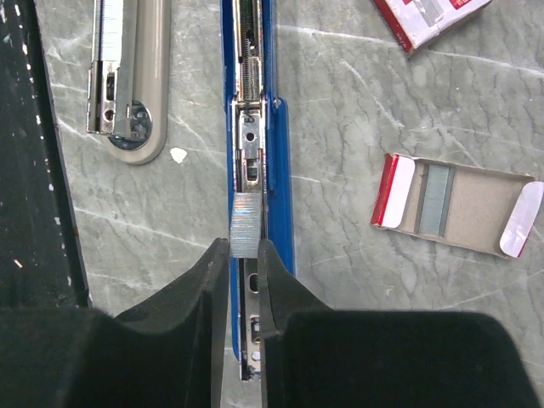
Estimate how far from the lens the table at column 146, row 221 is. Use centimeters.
The camera is 21.4 centimeters from the table at column 146, row 221.
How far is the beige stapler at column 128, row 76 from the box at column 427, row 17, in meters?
The distance is about 0.146 meters.
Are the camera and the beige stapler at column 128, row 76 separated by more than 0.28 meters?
no
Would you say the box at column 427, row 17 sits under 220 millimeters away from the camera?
yes
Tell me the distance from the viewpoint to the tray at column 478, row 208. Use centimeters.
Somewhere near 18.9 centimeters.
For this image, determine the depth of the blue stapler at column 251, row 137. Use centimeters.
Approximately 17.6 centimeters.
